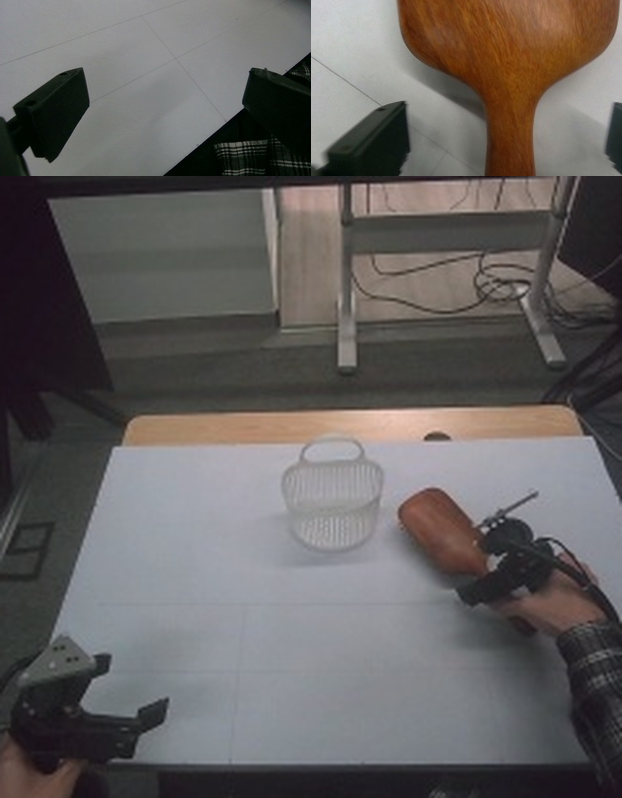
Q1. The spot at pixel 402,49: how much farther than the spot at pixel 604,40 (centimetres)?
A1. Roughly 4.9 centimeters.

Q2. distance from camera to the spot at pixel 524,167 (centimetres)?
A2. Somewhere near 7.0 centimeters.

Q3. How much farther from the camera is the spot at pixel 571,148 than the spot at pixel 374,116 (centimetres)?
A3. 2.6 centimeters farther.

Q4. Determine the distance from the spot at pixel 402,49 to the spot at pixel 448,135. Report lengths in centimetres.
A4. Roughly 4.9 centimeters in a straight line.

Q5. Checking: how far is the spot at pixel 542,74 from my camera right now (centimetres)?
A5. The depth is 7.3 centimeters.

